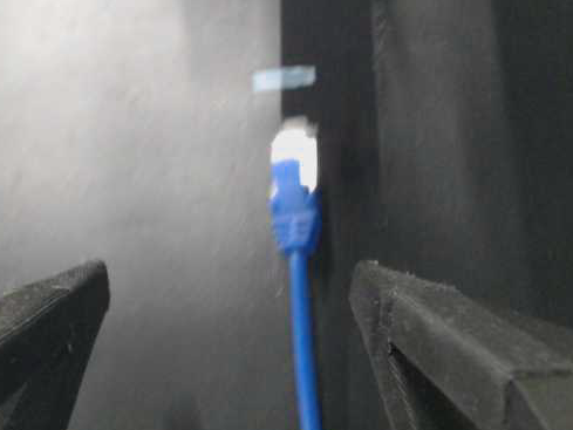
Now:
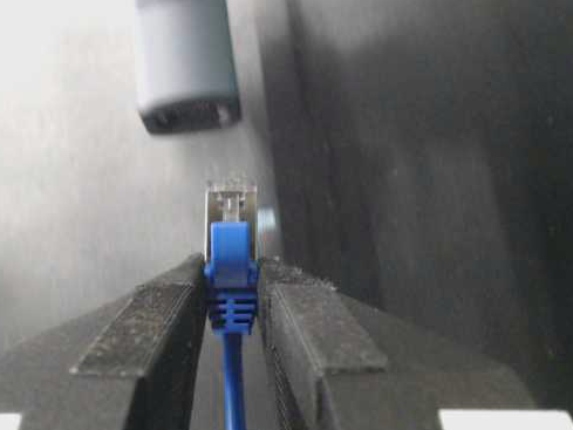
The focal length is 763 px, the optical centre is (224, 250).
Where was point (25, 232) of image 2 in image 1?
[40, 62]
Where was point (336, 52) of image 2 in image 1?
out of view
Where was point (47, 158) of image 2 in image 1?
out of view
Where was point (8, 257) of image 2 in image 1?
[20, 86]
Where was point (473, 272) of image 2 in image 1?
[515, 133]
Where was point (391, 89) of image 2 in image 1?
out of view
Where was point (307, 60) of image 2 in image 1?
out of view
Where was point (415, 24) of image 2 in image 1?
out of view
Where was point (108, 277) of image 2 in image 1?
[126, 113]
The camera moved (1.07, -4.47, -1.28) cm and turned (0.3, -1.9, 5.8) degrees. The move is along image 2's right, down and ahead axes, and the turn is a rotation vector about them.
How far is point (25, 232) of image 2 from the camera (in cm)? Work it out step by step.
In image 1: (40, 62)
Lens distortion: small
Without the rotation = (40, 62) rotated by (-0.3, 1.9, -5.8) degrees = (49, 86)
Disparity in y = 86 − 232 = -146 px
Pixels from centre = 86 − 250 = -164 px
Depth = (focal length × move down − pixels from centre × move ahead) / disparity = (763 × (-4.47) − (-164) × (-1.28)) / (-146) = (-3410.61 − 209.92) / (-146) = -3620.53 / (-146) = 24.8 cm
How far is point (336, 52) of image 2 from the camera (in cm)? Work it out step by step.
In image 1: out of view, so can't triangulate
Estimated depth ≈ 23.7 cm
